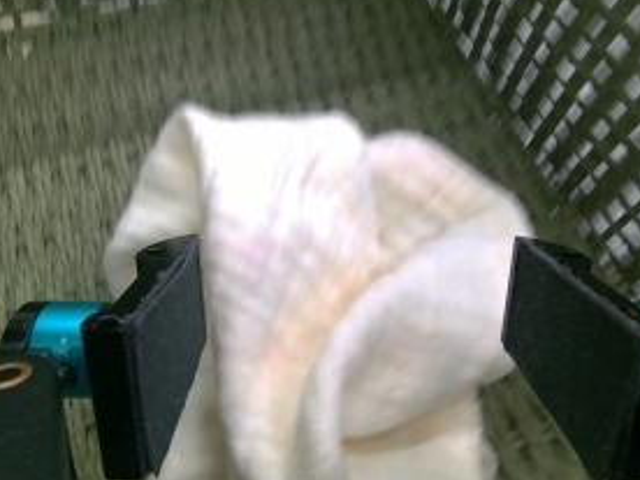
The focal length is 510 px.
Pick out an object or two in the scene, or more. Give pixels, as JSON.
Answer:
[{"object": "bunched cream cloth", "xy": [314, 304]}]

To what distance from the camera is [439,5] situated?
0.826 ft

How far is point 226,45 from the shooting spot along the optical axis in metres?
0.240

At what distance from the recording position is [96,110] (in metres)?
0.218

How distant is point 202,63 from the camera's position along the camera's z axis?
23.4 cm

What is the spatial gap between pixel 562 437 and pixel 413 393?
0.053 meters

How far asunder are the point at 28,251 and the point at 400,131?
6.15 inches

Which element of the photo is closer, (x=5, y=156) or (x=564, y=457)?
(x=564, y=457)

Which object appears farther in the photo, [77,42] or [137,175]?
[77,42]

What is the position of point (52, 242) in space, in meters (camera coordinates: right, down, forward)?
(-0.102, 0.001, 0.188)

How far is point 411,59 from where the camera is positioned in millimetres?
240

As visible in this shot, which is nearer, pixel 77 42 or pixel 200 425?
pixel 200 425

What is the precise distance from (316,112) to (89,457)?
0.158m

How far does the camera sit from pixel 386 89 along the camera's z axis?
0.231 m

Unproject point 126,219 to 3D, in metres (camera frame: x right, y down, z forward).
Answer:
(-0.074, -0.008, 0.190)

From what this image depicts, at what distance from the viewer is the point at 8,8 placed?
0.224 metres

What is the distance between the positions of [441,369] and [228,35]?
183 mm

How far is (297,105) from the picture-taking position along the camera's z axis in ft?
0.735
